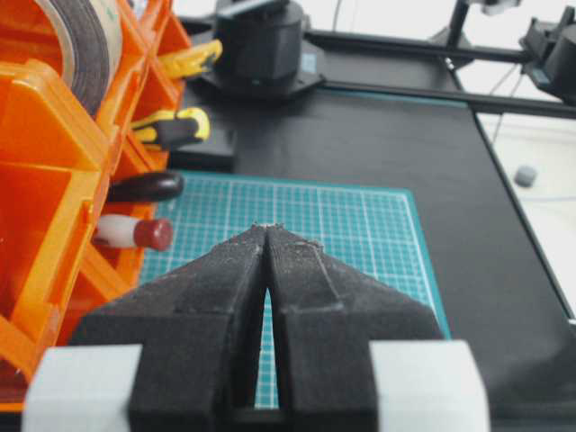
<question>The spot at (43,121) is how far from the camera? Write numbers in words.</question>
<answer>Twenty-two centimetres.</answer>
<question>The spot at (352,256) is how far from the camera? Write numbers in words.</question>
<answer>Fifty-seven centimetres.</answer>
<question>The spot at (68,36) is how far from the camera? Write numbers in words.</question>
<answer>Twenty-five centimetres.</answer>
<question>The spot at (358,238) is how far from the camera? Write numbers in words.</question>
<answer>Sixty centimetres.</answer>
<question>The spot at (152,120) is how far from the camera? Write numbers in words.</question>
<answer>Thirty-nine centimetres.</answer>
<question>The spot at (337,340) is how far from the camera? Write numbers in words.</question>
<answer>Seven centimetres.</answer>
